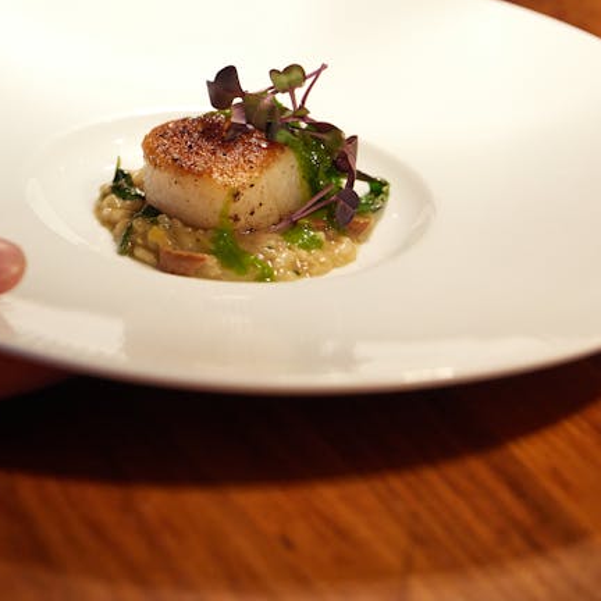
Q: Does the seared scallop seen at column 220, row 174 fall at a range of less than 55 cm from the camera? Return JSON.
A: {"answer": false}
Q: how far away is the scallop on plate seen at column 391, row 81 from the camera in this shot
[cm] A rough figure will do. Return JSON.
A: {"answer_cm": 85}
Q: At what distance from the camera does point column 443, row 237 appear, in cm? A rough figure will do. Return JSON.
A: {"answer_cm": 77}
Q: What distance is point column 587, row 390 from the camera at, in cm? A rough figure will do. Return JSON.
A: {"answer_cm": 74}
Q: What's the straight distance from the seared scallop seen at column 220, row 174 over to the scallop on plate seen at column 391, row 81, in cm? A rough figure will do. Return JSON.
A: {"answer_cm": 10}
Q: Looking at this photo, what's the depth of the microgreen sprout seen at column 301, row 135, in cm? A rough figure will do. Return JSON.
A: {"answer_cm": 79}
